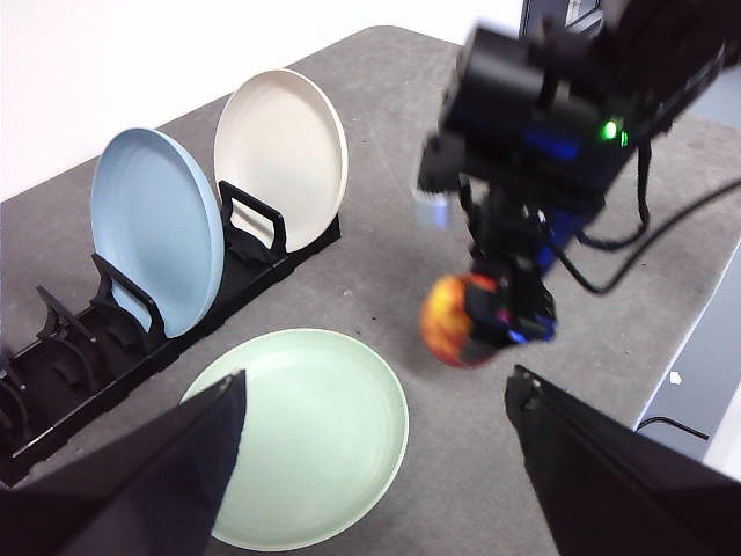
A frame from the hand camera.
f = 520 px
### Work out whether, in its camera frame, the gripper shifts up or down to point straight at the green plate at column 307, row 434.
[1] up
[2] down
2

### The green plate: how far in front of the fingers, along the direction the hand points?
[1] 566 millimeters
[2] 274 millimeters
2

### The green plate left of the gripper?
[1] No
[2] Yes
2

